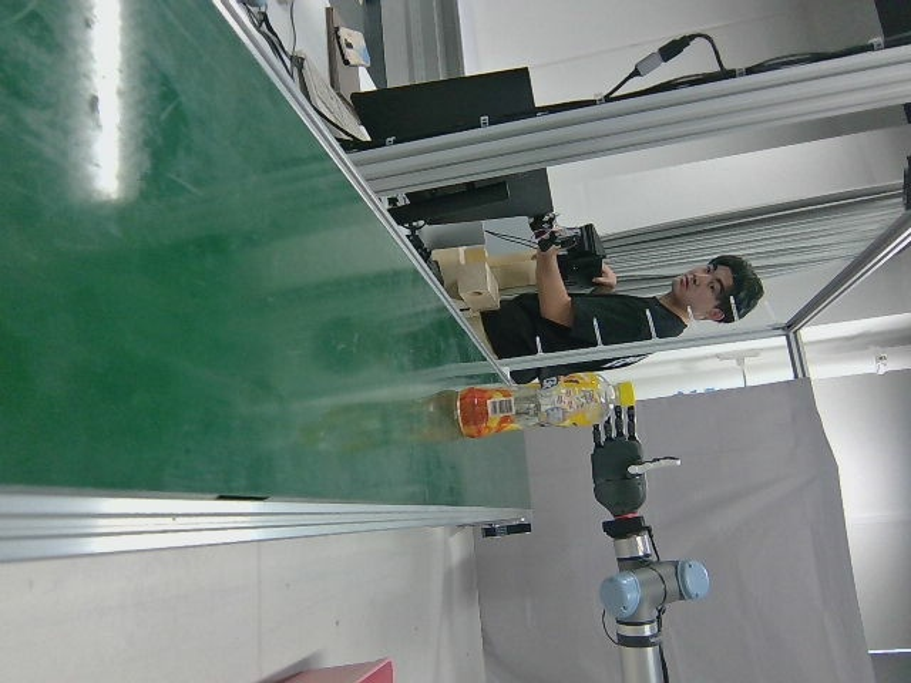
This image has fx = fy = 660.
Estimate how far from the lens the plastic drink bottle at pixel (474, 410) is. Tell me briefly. Estimated at 854mm.
